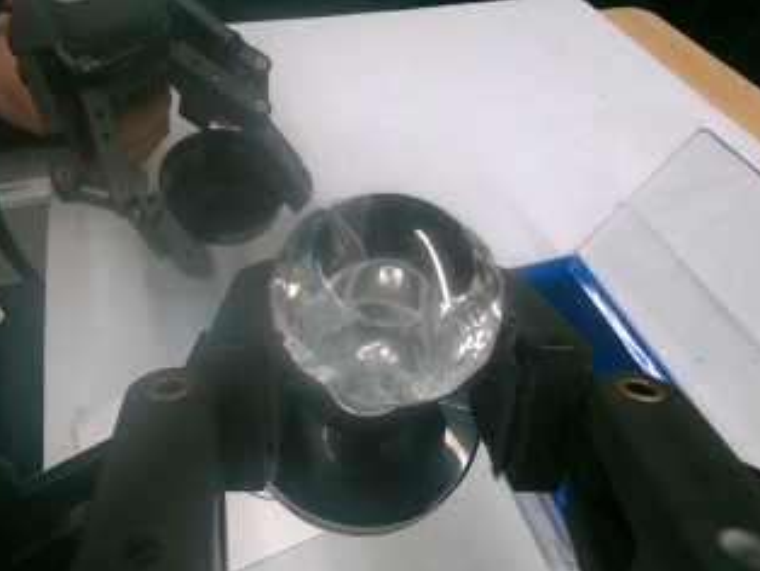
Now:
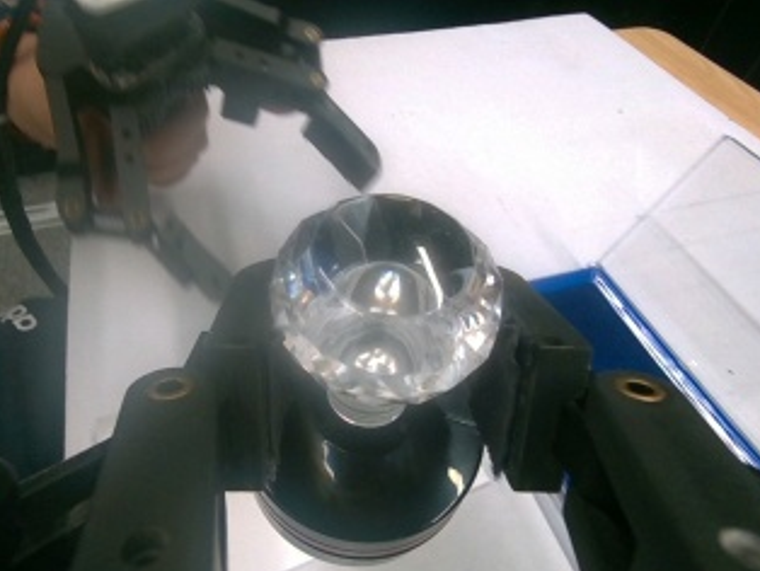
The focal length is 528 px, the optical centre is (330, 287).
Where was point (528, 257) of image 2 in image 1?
[508, 244]
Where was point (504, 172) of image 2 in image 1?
[486, 158]
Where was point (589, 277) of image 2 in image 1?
[567, 265]
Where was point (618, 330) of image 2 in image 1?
[594, 318]
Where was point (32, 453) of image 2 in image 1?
[10, 442]
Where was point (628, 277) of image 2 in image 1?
[605, 265]
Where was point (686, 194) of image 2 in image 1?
[662, 185]
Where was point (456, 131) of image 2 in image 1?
[438, 115]
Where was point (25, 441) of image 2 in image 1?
[3, 430]
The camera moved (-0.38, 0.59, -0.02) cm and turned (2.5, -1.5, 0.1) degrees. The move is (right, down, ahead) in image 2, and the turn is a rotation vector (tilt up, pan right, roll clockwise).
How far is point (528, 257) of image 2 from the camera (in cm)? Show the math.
Match in image 1: (508, 244)
Lens distortion: small
Without the rotation = (508, 244) rotated by (-2.5, 1.5, -0.1) degrees = (523, 267)
Parallax in y = 267 - 257 = 10 px
Pixels from centre = 267 - 287 = -20 px
Depth = (focal length × move down - pixels from centre × move ahead) / parallax = (528 × 0.59 - (-20) × (-0.02)) / 10 = (311.52 - 0.4) / 10 = 311.12 / 10 = 31.1 cm
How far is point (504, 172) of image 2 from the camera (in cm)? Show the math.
Match in image 1: (486, 158)
Lens distortion: small
Without the rotation = (486, 158) rotated by (-2.5, 1.5, -0.1) degrees = (499, 181)
Parallax in y = 181 - 172 = 9 px, too small to triangulate
Estimated depth ≈ 36.1 cm
